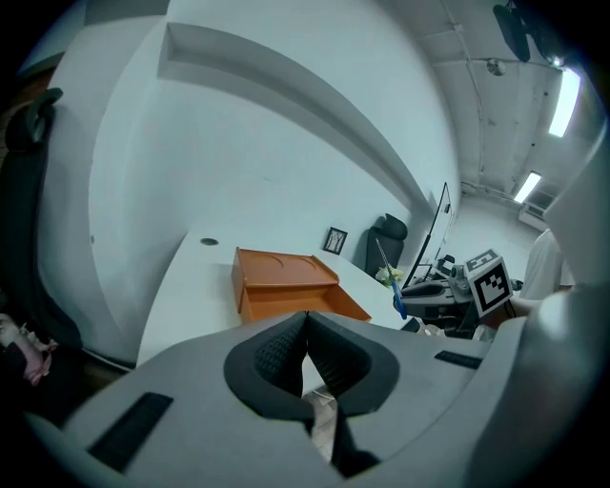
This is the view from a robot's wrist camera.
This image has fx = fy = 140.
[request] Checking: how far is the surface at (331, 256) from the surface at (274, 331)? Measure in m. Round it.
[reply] Approximately 0.90 meters.
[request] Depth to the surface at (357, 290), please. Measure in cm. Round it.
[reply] 61 centimeters from the camera.
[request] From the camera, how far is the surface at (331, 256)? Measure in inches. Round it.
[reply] Maybe 38 inches.
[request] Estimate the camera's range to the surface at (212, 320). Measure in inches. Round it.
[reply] Roughly 10 inches.
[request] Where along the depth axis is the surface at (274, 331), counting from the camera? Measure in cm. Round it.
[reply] It's about 8 centimeters away.
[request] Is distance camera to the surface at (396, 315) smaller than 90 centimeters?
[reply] yes
